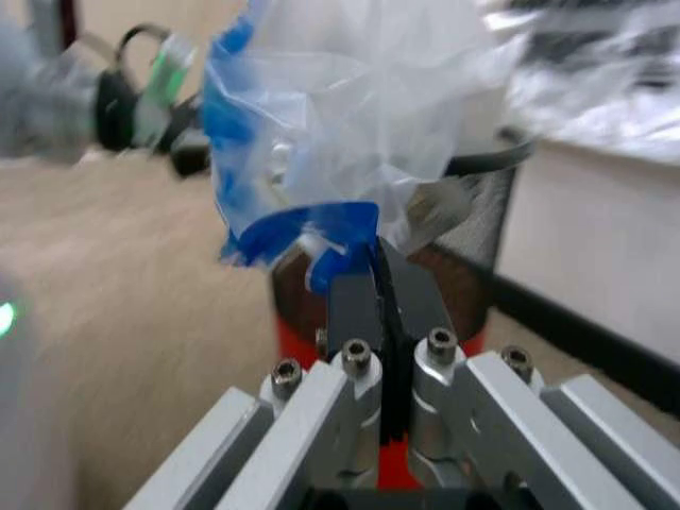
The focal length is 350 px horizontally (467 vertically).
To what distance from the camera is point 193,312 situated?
2.130 ft

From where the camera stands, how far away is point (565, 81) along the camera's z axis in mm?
439

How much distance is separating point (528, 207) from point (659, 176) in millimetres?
171

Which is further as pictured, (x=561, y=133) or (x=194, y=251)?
(x=194, y=251)

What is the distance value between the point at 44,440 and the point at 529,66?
609mm

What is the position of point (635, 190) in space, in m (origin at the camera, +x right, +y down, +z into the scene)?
(0.373, -0.063, 0.427)

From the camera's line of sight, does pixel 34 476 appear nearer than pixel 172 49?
Yes

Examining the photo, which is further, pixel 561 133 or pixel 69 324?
pixel 69 324

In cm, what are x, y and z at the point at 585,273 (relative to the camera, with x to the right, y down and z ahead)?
(37.1, 1.7, 51.0)

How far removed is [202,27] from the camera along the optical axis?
196.3cm

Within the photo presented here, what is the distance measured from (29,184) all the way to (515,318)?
5.750 ft

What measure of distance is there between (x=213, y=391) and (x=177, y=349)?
11.7 cm

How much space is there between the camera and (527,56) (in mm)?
470

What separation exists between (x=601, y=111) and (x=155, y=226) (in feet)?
3.36

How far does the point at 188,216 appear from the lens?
105.3cm

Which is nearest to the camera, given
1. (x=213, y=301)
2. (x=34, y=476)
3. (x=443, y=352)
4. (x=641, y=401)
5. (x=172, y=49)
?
(x=443, y=352)

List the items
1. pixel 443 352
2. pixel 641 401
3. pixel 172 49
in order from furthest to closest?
pixel 641 401, pixel 172 49, pixel 443 352

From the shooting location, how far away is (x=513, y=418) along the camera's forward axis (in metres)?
0.07

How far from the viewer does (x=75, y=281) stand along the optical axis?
74.8 centimetres

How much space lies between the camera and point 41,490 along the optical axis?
0.824 feet

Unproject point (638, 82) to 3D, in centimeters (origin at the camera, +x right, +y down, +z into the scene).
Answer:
(34.2, -14.9, 38.8)

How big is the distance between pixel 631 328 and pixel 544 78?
0.29 metres

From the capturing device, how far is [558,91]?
446 mm
